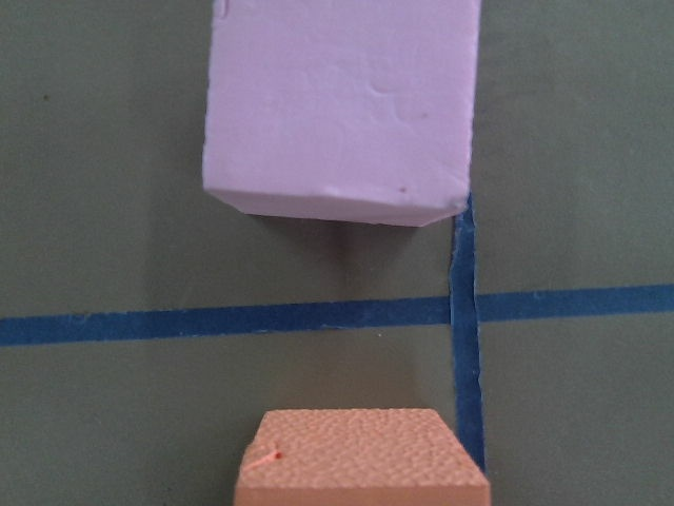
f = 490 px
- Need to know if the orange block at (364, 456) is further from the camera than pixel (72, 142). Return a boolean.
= False
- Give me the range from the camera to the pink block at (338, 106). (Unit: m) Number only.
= 0.111
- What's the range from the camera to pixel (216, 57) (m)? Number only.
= 0.110
